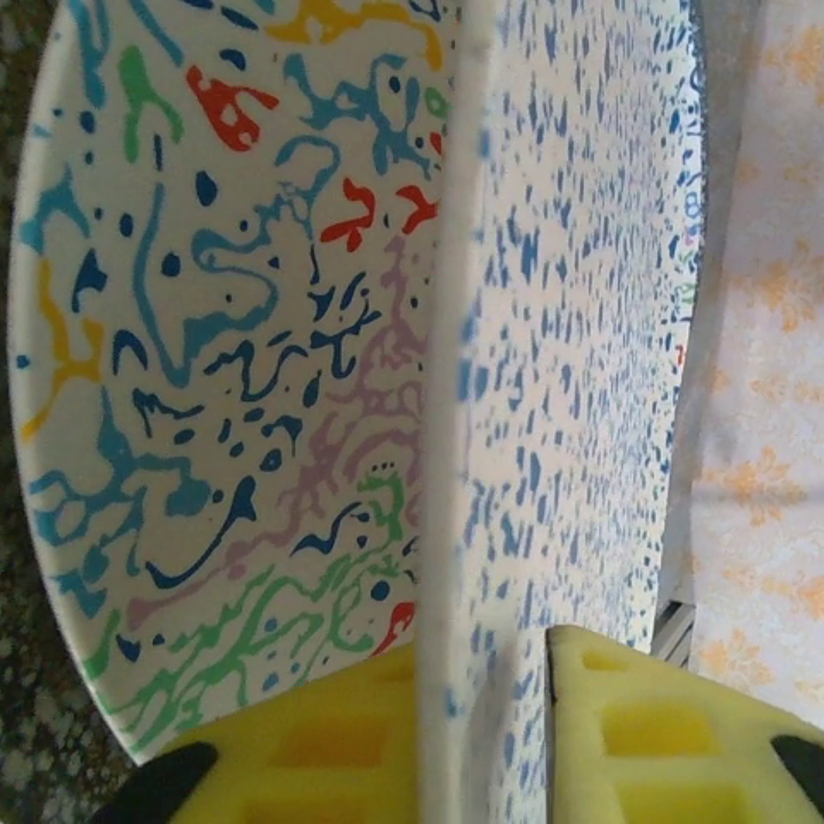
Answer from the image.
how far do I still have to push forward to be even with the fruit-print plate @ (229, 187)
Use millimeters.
31 millimeters
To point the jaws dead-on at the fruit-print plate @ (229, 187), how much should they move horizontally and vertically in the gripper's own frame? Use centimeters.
Left 4.1 centimeters, up 5.9 centimeters
